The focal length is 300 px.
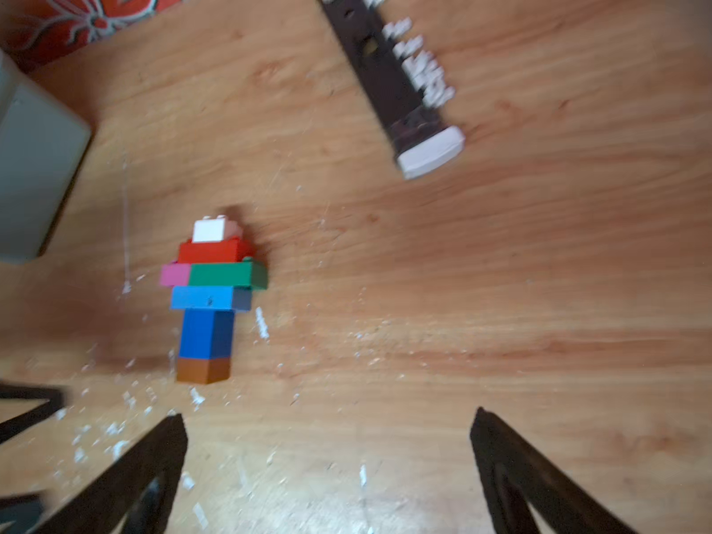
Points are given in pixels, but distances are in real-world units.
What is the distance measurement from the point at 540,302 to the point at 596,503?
0.606ft

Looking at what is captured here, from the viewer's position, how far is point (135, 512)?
7.5 centimetres

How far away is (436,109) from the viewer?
0.26 metres

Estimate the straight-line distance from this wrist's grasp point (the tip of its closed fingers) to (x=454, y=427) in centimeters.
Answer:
16.2

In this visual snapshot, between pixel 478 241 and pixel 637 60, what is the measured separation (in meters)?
0.18

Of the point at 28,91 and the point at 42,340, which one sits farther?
the point at 42,340

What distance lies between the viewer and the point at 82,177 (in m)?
0.36

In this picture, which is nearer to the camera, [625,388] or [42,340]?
[625,388]

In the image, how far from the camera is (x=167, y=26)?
383 millimetres

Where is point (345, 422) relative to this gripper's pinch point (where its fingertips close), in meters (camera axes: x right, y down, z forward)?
(-0.001, 0.066, 0.144)

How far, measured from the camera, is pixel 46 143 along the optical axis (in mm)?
316

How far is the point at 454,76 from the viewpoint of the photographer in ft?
0.91

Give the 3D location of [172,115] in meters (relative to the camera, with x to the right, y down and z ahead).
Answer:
(-0.229, -0.176, 0.348)

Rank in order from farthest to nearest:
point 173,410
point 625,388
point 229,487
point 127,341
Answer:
1. point 127,341
2. point 173,410
3. point 229,487
4. point 625,388

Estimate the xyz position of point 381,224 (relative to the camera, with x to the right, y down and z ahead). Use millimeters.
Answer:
(21, -35, 265)

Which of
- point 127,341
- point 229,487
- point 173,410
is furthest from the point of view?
point 127,341

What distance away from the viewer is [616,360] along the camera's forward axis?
0.707 feet

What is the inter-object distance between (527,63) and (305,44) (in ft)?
0.73

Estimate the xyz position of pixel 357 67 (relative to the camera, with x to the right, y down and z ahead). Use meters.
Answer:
(0.000, -0.178, 0.284)

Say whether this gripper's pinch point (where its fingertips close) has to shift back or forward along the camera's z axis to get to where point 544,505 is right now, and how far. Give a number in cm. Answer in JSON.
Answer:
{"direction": "back", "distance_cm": 2.4}

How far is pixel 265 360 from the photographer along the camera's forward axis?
0.862ft

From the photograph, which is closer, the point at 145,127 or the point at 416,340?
the point at 416,340

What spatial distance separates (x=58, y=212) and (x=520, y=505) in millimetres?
530

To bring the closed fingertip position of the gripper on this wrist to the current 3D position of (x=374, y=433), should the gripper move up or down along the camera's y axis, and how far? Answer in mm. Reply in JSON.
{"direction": "down", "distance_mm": 70}

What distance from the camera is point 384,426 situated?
0.23m

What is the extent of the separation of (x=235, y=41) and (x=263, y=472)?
436 millimetres

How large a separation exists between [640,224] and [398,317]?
0.583 feet
